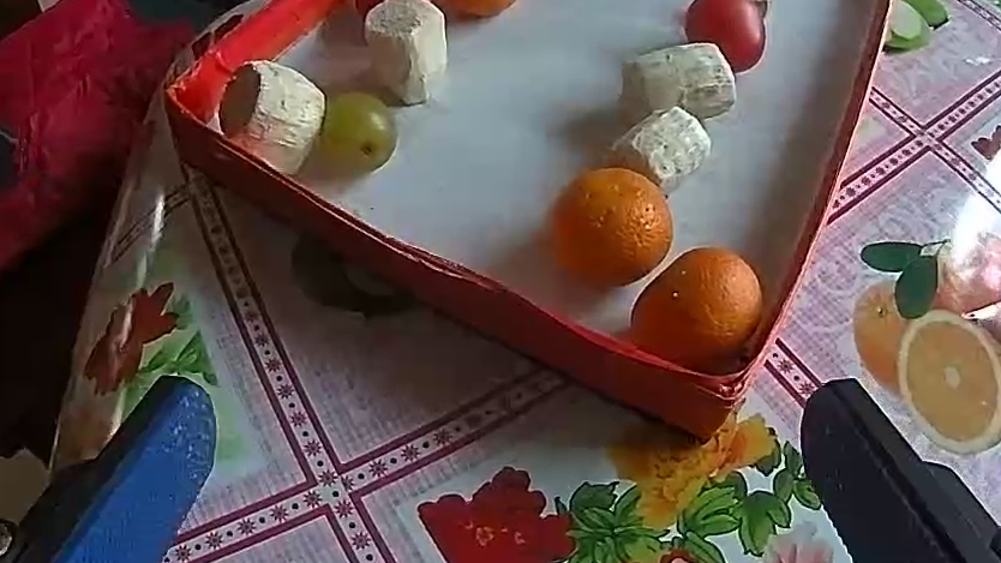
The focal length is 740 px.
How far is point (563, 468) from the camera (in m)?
0.177
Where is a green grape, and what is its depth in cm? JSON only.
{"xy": [354, 141], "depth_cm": 23.0}
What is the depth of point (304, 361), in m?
0.198
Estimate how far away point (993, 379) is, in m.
0.186
